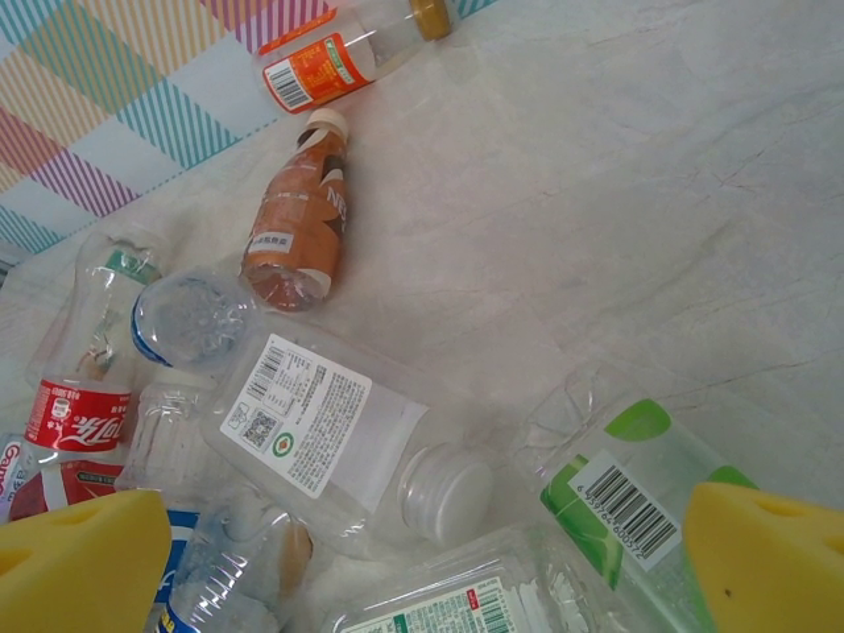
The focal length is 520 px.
In the end effector frame, what up/down move lines me up with the orange label near (321, 73)? A rough figure will do. Up: 7 cm
In order to align with the white cap near (446, 480), should the arm translate left or right? Right
left or right of the jaws: the bottle near (292, 256) Left
Work out how far left or right the orange label near (321, 73) is from the claw. A rough figure will do. Left: 8 cm
